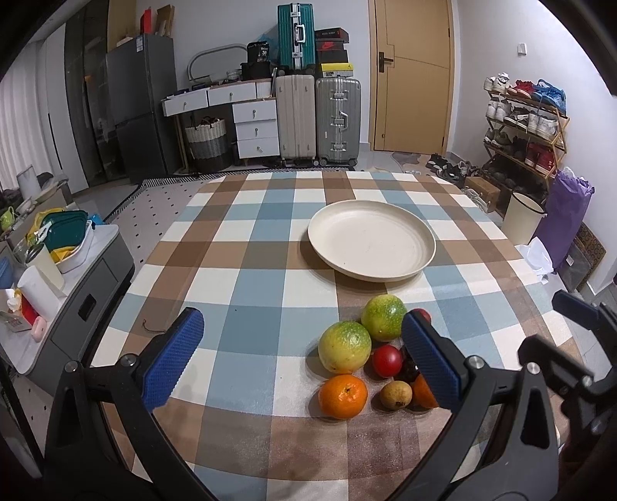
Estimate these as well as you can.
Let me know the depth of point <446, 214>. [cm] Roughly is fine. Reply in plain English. Estimated at 44 cm.
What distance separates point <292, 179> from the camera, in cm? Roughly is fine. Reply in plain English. Somewhere near 58 cm.
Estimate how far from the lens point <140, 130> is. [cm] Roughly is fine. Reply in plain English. 160 cm.
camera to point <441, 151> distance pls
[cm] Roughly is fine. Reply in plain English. Depth: 225 cm.
